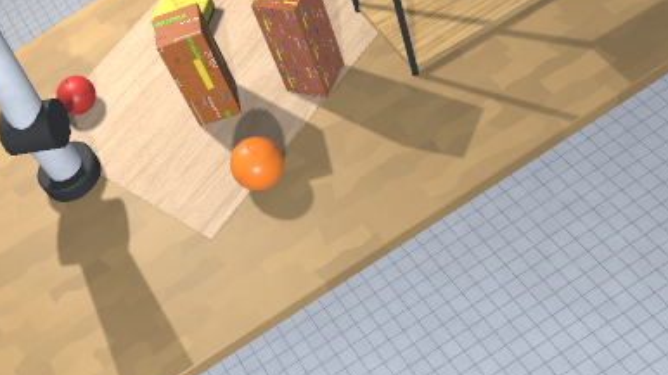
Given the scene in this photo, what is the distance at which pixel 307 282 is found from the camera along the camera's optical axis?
134.6 cm

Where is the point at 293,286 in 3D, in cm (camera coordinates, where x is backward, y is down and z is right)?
(-134.8, 13.7, -5.8)

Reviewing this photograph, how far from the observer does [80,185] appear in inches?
59.06

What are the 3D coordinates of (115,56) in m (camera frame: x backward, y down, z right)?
(-1.688, -0.238, -0.393)

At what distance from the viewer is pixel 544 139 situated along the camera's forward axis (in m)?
1.391

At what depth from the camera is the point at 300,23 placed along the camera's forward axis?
1.380 meters

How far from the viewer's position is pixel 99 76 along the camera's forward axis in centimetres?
166.8

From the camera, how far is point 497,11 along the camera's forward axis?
1.518 metres

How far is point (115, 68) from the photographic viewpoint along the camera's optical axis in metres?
1.670

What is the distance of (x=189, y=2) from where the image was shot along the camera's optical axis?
1669 millimetres

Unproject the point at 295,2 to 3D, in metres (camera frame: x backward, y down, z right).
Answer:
(-1.363, -0.263, -0.056)

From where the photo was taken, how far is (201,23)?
1409mm
